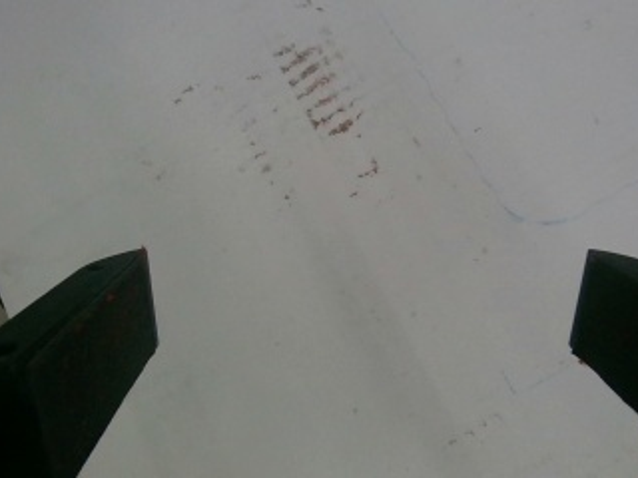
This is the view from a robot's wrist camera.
> Give me the range from the camera to the spot at pixel [156, 371].
(1) 25.8 cm
(2) 39.8 cm
(3) 10.9 cm
(4) 16.8 cm
1
> Give me the range from the camera to the spot at pixel [331, 389].
(1) 51.1 cm
(2) 25.3 cm
2
> Give me the range from the camera to the spot at pixel [403, 247].
(1) 5.6 cm
(2) 26.3 cm
(3) 12.1 cm
2
> Give me the range from the camera to the spot at pixel [511, 56].
(1) 27.9 cm
(2) 41.0 cm
1
